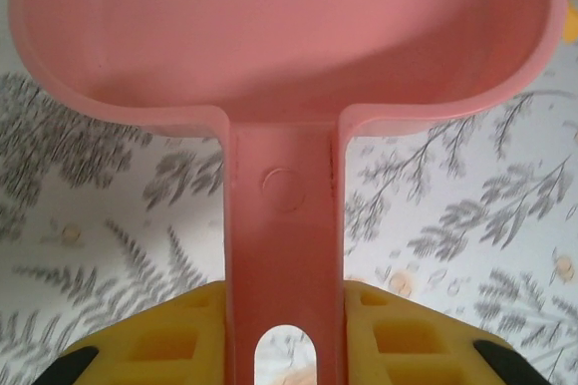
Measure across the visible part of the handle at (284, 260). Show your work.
Physical span ≈ 2.4 cm
Endpoints: (227, 261), (342, 260)
Apparent span = sqrt((342 - 227)^2 + (261 - 260)^2) = 115 px
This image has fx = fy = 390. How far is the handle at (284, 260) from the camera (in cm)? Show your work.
Distance from the camera = focal length * physical span / apparent span = 390 * 2.4 / 115 = 8.1 cm
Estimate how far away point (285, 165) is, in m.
0.084
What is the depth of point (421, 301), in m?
0.200
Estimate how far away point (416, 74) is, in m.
0.117
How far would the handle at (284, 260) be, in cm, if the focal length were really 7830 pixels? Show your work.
Distance from the camera = focal length * physical span / apparent span = 7830 * 2.4 / 115 = 163.4 cm
